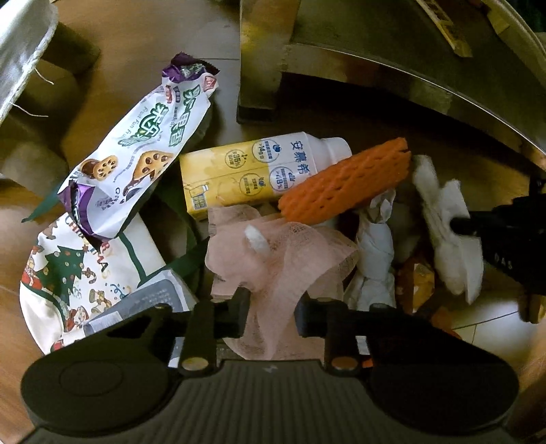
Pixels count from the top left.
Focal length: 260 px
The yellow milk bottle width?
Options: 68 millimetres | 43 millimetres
43 millimetres

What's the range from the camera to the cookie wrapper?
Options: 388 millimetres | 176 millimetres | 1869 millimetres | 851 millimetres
176 millimetres

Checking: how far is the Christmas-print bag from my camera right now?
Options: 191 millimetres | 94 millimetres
191 millimetres

